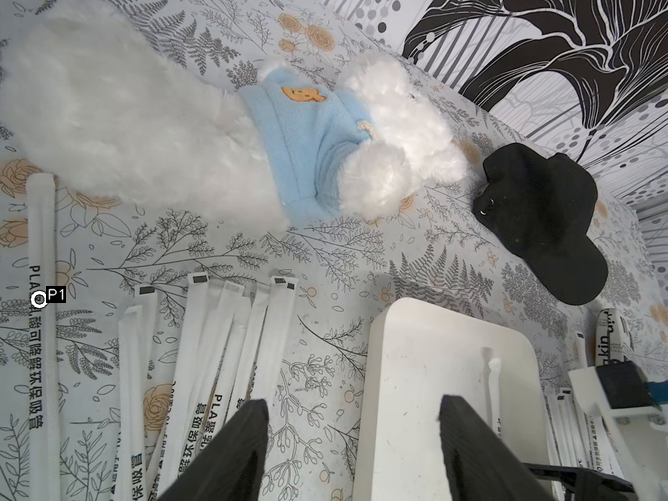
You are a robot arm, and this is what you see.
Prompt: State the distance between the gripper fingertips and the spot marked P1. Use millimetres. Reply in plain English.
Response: 212 mm, roughly.

